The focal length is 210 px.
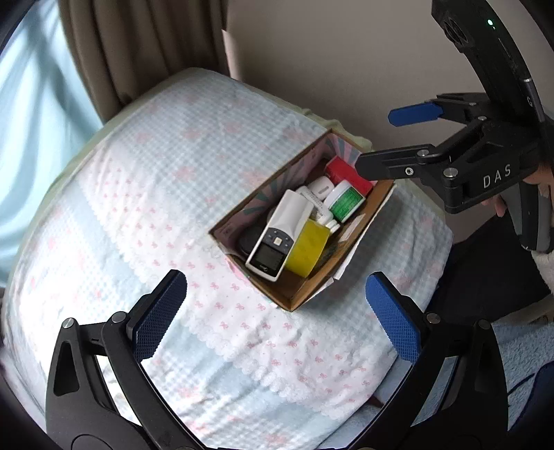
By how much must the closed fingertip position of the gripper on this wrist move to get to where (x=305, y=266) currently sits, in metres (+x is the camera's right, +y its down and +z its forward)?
(0.045, 0.050, 0.194)

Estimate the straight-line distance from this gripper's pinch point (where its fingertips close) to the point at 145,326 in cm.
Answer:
8.5

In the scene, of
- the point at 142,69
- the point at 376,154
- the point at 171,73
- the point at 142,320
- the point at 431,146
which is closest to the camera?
the point at 142,320

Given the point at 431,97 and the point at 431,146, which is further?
the point at 431,97

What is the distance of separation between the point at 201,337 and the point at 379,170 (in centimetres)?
39.5

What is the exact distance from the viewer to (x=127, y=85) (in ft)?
1.696

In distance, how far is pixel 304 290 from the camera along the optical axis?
1.049ft

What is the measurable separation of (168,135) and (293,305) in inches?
20.09

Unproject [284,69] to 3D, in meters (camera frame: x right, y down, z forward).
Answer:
(0.028, -0.529, 0.663)

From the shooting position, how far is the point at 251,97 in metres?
0.559

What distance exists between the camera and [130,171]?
0.448m

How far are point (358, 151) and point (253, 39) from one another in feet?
2.049

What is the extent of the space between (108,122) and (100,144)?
13.9 cm

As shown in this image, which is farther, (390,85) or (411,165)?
(390,85)

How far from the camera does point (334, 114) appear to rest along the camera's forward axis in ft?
2.296

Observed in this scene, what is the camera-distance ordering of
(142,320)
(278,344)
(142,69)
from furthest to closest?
(142,69), (278,344), (142,320)

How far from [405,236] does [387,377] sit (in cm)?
32.1

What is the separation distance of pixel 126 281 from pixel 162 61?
0.766m

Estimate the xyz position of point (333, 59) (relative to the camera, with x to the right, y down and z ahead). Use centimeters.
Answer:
(17.7, -47.5, 52.2)

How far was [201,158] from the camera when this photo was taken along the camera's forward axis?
0.470 m

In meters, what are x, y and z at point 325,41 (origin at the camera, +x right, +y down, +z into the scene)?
(0.148, -0.519, 0.480)

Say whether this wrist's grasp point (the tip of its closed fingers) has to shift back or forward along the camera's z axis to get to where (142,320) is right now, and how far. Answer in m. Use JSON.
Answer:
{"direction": "back", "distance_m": 0.063}

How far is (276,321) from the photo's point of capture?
1.168ft

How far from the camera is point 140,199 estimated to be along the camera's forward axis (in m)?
0.422

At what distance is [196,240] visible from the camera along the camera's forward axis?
0.401m

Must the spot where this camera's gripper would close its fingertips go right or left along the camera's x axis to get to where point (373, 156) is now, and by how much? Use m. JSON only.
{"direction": "right", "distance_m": 0.059}

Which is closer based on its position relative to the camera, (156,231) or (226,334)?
(226,334)
